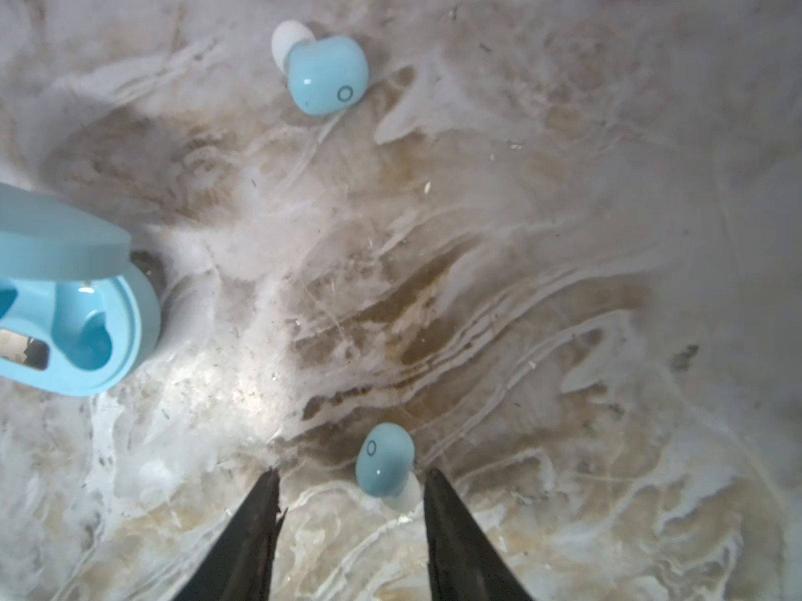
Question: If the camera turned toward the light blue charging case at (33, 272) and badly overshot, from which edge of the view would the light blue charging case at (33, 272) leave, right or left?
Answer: Right

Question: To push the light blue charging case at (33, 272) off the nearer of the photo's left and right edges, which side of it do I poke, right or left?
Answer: Right

